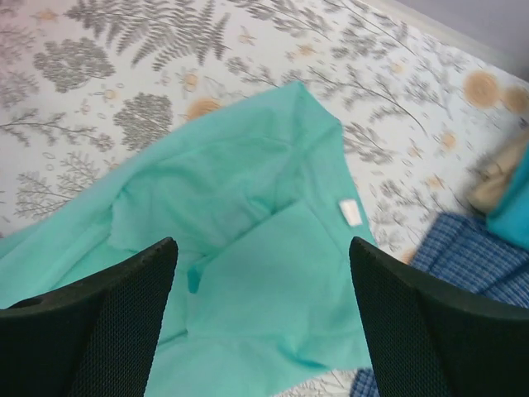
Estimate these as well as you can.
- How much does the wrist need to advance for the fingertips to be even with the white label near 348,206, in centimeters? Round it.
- 13 cm.
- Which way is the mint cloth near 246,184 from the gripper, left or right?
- Left.
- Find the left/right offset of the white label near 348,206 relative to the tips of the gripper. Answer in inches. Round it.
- Right 3 in.
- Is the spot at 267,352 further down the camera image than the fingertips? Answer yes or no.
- Yes.
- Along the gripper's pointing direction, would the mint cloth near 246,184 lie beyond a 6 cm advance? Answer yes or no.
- Yes.
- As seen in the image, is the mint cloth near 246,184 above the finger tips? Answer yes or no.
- Yes.
